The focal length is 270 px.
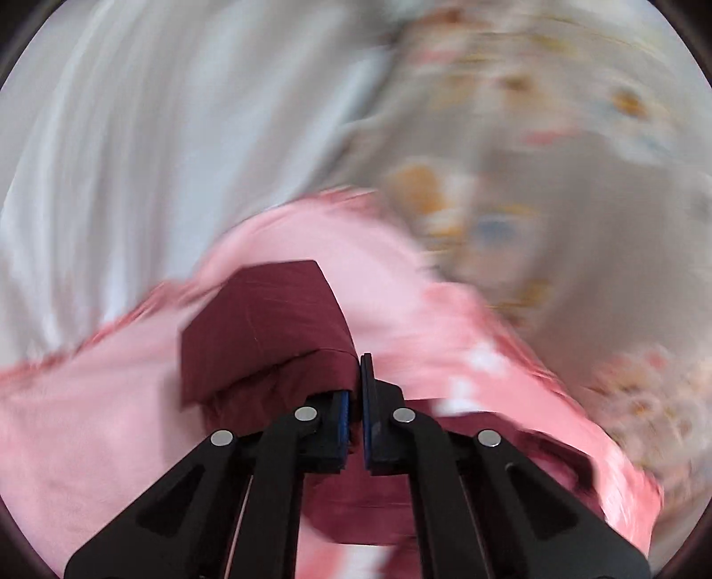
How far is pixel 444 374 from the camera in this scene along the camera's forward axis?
1.291 feet

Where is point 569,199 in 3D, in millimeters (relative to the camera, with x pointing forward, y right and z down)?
(312, 333, -140)

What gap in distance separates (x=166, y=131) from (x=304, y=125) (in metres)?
0.194

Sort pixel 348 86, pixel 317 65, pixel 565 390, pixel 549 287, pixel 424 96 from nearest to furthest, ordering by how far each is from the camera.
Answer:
pixel 317 65
pixel 348 86
pixel 424 96
pixel 549 287
pixel 565 390

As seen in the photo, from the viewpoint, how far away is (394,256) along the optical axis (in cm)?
42.9

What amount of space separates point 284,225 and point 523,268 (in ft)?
1.328

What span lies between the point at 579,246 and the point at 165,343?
0.585m

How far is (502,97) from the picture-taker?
30.0 cm

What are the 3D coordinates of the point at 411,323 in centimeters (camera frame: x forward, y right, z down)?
(36.9, 7.6, 4.7)

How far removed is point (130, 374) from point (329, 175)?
415 millimetres

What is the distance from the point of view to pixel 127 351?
0.670 ft

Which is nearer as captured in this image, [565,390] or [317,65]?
[317,65]

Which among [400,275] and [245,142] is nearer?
[245,142]

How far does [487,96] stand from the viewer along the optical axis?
1.021 ft

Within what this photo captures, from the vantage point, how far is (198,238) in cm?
29.7

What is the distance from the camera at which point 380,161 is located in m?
0.446

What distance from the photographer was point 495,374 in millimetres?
433
